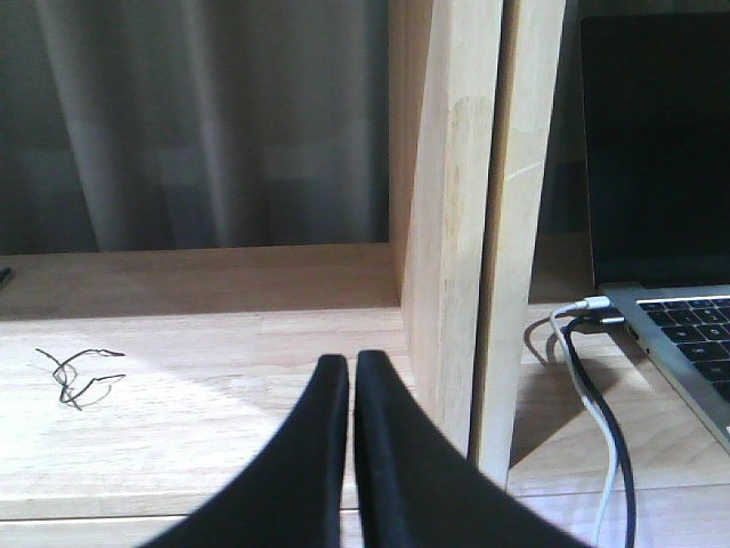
Q: Identify the one closer to the camera: the spot at pixel (683,51) or the spot at pixel (347,91).
A: The spot at pixel (683,51)
Q: how far away is the spot at pixel (373,313) from the camera in this shot
A: About 44.5cm
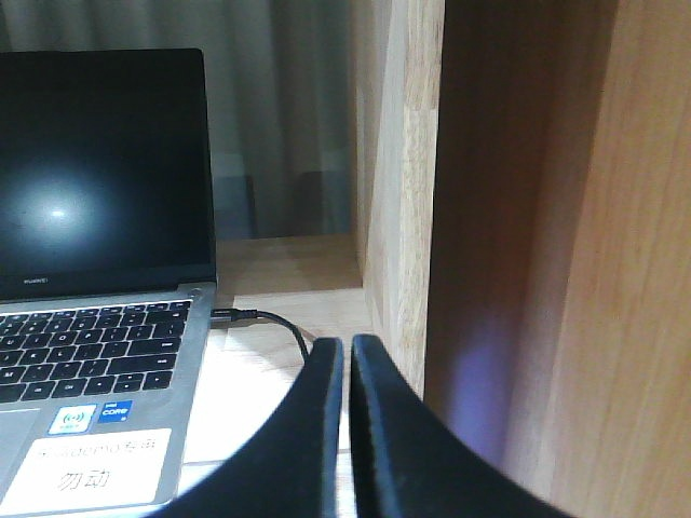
Q: Identify the one closer to the camera: the spot at pixel (526,390) or the spot at pixel (428,97).
A: The spot at pixel (428,97)
Q: how far away is the spot at pixel (296,180) from the camera in this shot
A: About 63.1cm
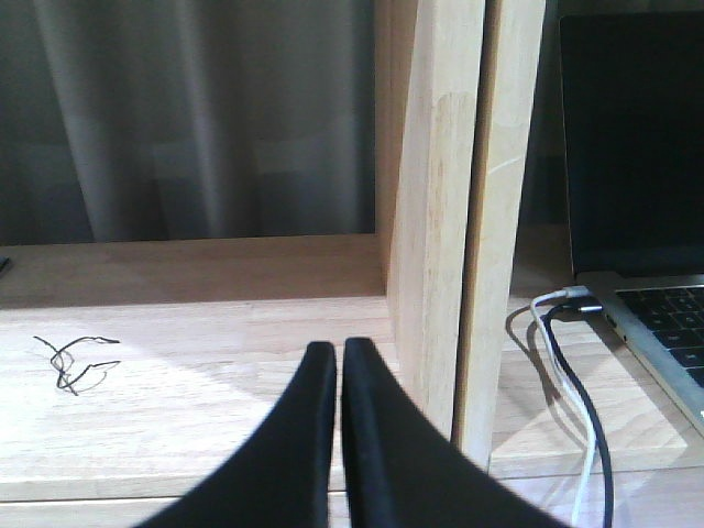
Q: Identify the one closer to the camera: the spot at pixel (37,231) or the spot at pixel (304,458).
A: The spot at pixel (304,458)
Q: how far away is the spot at pixel (647,389) from the camera in this shot
A: About 34.5cm
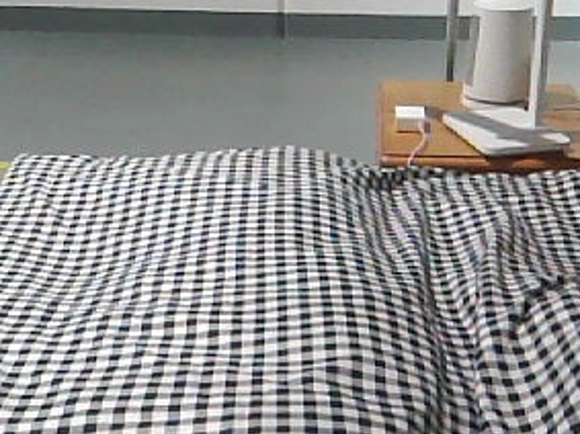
Q: Identify the one closer to the camera: the spot at pixel (218,162) or the spot at pixel (546,318).
A: The spot at pixel (546,318)
Q: how far away is the spot at pixel (162,369) from the camera in this shot
A: About 88.0cm
